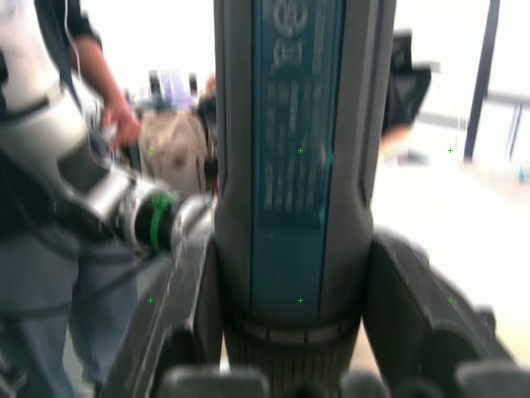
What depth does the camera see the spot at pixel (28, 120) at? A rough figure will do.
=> 23 centimetres.
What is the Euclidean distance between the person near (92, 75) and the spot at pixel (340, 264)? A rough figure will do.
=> 79 centimetres.
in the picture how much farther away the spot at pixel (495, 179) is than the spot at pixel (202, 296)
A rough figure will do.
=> 50 centimetres.
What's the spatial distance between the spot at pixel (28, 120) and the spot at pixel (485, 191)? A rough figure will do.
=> 58 centimetres.
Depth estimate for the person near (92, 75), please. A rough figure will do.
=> 70 centimetres.
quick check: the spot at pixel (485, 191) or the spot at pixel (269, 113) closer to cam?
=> The spot at pixel (269, 113).
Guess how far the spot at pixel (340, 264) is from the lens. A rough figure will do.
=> 7 centimetres.
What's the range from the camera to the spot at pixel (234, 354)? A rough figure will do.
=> 9 centimetres.
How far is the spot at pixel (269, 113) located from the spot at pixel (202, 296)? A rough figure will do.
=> 4 centimetres.
